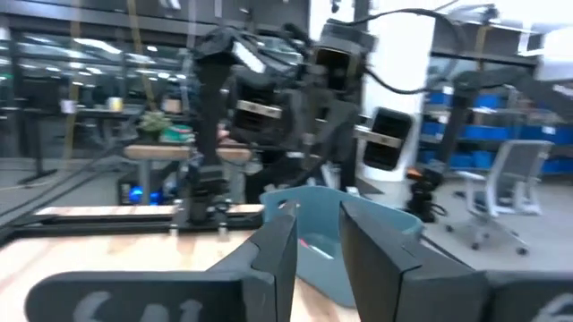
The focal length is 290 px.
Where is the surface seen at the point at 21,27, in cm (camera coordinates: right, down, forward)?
(-338.2, -172.5, 363.5)

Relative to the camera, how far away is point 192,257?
57.2 cm

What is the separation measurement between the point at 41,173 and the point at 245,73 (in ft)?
15.752

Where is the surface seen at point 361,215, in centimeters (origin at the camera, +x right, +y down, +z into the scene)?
(2.3, 1.6, 9.2)

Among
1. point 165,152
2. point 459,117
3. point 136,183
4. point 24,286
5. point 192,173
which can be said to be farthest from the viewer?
point 136,183

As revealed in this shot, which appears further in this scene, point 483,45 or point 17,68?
point 483,45

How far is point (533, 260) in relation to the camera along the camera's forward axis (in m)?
2.497

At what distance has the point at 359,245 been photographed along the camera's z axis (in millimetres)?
81

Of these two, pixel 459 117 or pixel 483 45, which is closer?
pixel 459 117

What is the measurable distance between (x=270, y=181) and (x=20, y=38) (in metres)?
3.971

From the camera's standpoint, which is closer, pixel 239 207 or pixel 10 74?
pixel 239 207

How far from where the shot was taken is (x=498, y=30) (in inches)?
192.15

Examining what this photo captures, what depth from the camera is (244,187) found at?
2.264 meters

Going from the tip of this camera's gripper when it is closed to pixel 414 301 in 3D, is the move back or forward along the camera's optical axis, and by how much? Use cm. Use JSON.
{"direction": "back", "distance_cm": 5.7}

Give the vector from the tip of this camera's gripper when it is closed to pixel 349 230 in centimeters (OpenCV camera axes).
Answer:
(0.9, 0.2, -2.0)

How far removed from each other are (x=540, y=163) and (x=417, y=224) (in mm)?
2991

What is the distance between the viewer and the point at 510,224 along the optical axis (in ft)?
10.958

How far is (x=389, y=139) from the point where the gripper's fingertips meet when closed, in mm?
221

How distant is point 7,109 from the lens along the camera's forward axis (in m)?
3.716

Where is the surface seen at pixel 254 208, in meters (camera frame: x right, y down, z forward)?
(-0.099, 0.130, 0.833)

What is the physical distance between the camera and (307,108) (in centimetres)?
28.4

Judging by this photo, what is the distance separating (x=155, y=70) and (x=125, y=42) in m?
0.503

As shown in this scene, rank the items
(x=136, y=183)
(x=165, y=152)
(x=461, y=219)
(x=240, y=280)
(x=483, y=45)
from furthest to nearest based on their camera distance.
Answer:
(x=483, y=45)
(x=461, y=219)
(x=136, y=183)
(x=165, y=152)
(x=240, y=280)

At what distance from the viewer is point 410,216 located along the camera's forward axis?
516 millimetres

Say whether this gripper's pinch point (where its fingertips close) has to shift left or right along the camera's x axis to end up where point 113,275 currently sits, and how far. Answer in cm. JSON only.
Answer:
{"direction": "left", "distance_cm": 3.2}

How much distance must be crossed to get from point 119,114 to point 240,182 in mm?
2570

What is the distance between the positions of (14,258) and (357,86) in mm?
671
